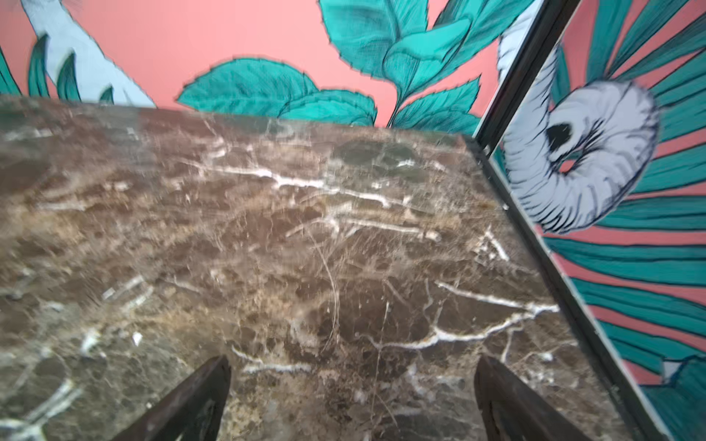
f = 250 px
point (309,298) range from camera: 21.6 centimeters
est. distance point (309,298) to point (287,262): 4.1 centimeters
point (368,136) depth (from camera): 38.8 centimeters
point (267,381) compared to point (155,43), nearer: point (267,381)
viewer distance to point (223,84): 40.0 centimeters
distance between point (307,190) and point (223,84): 25.2 centimeters
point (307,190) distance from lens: 30.1 centimeters
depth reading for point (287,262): 23.6 centimeters
